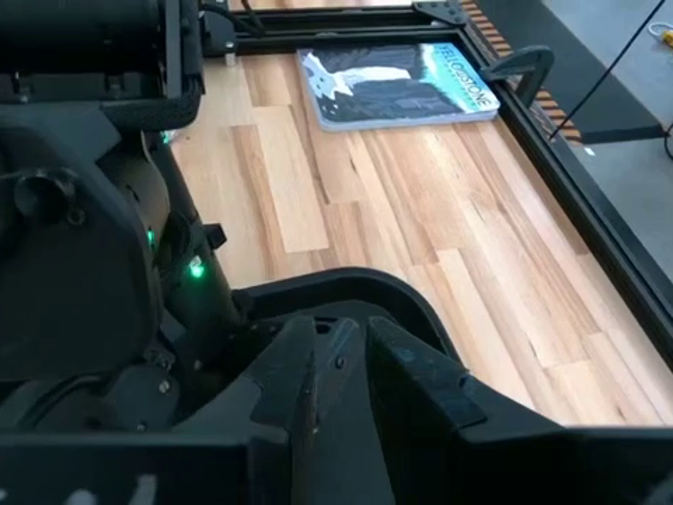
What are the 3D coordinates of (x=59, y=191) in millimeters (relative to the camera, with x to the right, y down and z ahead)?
(-71, -16, 112)

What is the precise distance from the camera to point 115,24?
16.1 centimetres

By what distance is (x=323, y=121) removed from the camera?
0.503 metres

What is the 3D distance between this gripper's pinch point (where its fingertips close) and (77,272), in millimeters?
75

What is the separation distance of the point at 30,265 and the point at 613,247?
0.471 m

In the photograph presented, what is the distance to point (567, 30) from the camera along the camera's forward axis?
2451 mm

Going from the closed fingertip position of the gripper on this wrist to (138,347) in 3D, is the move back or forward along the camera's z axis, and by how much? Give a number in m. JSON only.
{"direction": "forward", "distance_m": 0.021}

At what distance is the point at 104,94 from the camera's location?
0.160 metres

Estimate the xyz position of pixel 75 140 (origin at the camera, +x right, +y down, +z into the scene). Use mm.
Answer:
(-72, -31, 119)

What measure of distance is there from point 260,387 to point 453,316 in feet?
1.132

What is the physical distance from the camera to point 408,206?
0.459 metres

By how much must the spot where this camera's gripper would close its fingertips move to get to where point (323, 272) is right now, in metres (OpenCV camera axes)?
(-0.014, -0.002, 0.273)

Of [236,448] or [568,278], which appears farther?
[568,278]

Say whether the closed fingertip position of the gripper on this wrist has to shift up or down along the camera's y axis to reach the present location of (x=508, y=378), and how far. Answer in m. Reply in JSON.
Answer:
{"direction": "down", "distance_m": 0.080}

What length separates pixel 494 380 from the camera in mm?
366

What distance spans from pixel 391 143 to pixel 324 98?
0.095m

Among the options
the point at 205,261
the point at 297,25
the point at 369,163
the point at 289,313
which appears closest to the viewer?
the point at 205,261

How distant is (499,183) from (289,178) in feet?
0.731

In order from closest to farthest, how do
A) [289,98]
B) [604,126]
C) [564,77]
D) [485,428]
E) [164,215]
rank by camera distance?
[485,428]
[164,215]
[289,98]
[604,126]
[564,77]

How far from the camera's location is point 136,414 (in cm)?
18.0

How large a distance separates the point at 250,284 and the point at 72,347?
10.10 inches

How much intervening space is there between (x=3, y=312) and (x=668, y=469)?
144 mm

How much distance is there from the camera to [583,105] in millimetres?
2080

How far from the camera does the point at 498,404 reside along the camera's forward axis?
66 millimetres

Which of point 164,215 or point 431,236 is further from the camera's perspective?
point 431,236

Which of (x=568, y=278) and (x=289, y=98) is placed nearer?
(x=568, y=278)

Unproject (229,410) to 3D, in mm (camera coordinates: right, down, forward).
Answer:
(-15, 22, 63)
